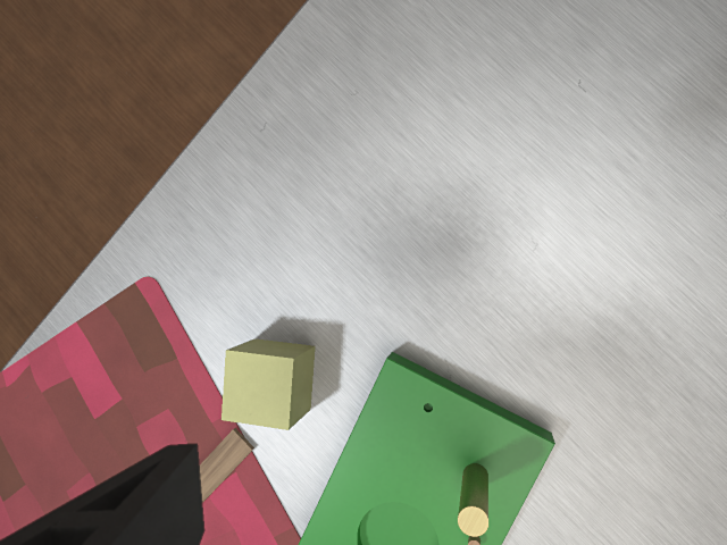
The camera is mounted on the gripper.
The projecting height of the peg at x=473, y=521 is 5.0 centimetres.
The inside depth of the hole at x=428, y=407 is 0.4 centimetres.
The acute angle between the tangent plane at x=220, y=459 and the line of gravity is 90 deg.
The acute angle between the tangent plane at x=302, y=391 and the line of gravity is 0 deg.
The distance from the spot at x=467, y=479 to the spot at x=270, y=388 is 10.8 centimetres.
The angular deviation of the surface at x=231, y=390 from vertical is 90 deg.
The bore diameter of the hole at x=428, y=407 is 0.5 centimetres.
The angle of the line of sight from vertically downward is 13 deg.
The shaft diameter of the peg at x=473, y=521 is 1.3 centimetres.
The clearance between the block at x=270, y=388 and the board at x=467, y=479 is 2.8 centimetres.
